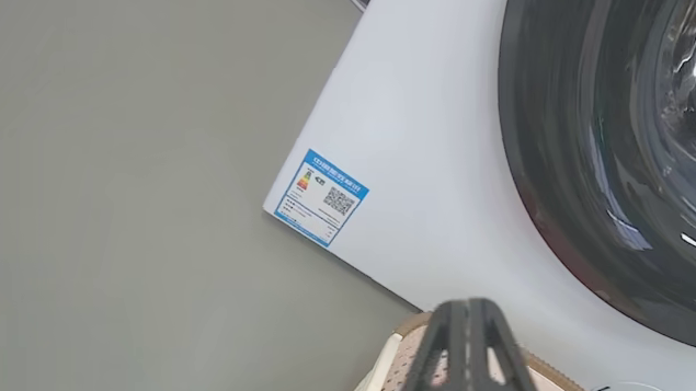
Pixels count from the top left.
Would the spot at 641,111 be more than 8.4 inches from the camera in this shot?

Yep.

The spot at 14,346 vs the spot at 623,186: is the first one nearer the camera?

Nope.

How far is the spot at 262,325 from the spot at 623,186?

17 inches.

